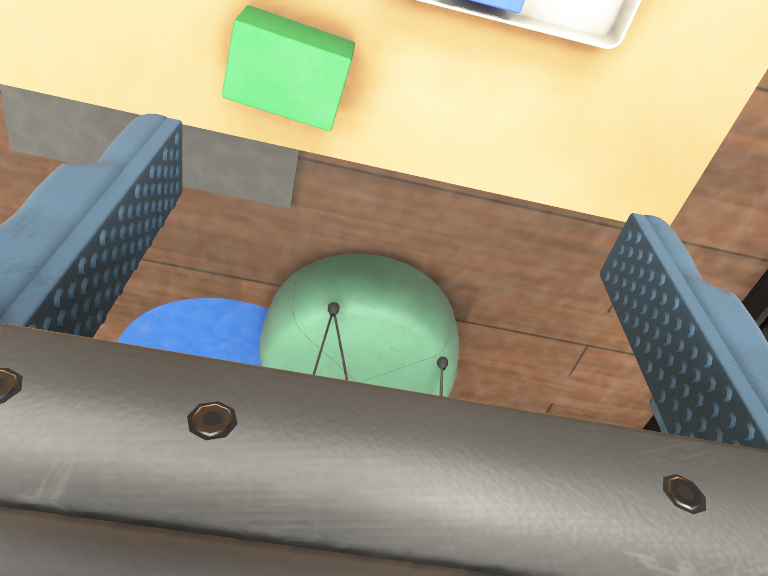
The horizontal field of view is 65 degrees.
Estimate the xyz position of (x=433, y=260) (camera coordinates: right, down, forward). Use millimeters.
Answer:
(129, -72, 1567)

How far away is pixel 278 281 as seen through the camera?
1.624 m

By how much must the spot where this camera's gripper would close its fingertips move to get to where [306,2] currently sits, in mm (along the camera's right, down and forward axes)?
(-63, -191, 295)

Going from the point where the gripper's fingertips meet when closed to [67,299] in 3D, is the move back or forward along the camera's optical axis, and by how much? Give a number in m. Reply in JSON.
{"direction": "back", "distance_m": 0.057}

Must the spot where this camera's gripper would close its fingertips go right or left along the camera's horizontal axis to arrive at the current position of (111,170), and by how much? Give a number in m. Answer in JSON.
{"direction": "left", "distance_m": 0.058}

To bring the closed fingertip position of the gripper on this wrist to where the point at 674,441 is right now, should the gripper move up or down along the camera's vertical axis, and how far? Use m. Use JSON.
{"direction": "down", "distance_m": 0.040}

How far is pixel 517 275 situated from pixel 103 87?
125.2 centimetres

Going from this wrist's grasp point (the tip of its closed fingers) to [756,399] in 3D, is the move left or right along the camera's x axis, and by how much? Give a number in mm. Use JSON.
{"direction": "right", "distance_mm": 57}

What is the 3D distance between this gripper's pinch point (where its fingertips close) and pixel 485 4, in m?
0.305

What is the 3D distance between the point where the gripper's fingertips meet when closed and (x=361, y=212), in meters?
1.344

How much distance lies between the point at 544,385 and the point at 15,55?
65.10 inches

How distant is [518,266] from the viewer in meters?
1.572

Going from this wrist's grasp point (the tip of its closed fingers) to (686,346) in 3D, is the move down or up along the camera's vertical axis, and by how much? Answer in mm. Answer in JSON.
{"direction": "down", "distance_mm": 33}

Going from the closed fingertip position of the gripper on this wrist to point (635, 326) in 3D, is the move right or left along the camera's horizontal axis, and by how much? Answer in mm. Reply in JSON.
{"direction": "right", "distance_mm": 52}

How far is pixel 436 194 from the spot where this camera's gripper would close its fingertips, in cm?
131.7

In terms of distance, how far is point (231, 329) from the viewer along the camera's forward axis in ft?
5.699

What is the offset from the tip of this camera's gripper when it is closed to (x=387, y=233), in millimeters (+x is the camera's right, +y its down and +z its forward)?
(3, -116, 1368)

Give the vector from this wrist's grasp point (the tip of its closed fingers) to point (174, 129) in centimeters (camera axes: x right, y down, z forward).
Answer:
(-5.3, -1.4, -1.6)

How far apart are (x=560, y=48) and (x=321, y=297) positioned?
103.2cm

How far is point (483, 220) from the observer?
4.883 ft
